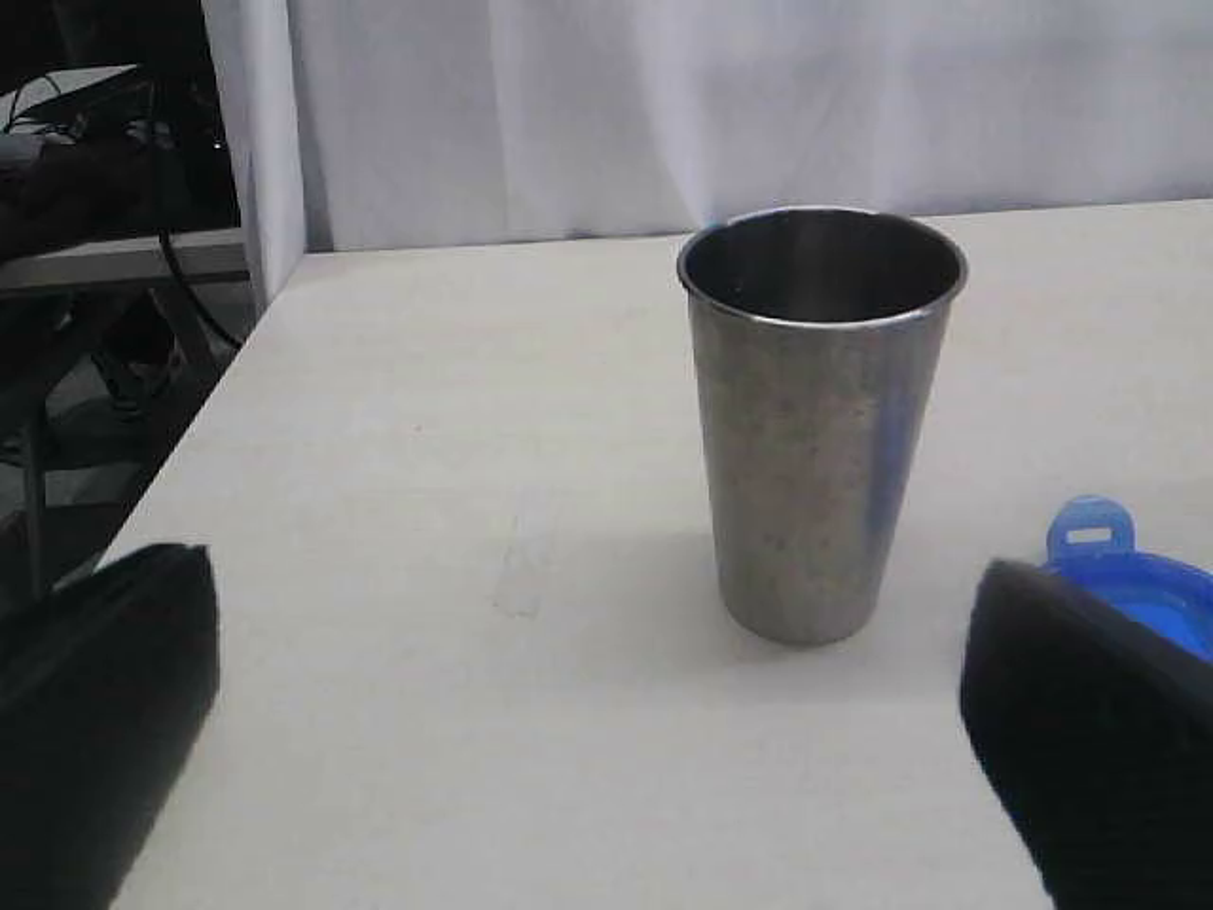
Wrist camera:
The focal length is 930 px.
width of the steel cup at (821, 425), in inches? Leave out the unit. 2.9
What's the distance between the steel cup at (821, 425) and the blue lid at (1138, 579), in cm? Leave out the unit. 17.2
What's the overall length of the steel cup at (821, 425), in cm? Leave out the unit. 15.3
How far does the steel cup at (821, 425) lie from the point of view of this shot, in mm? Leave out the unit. 283
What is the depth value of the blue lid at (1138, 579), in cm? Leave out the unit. 36.3
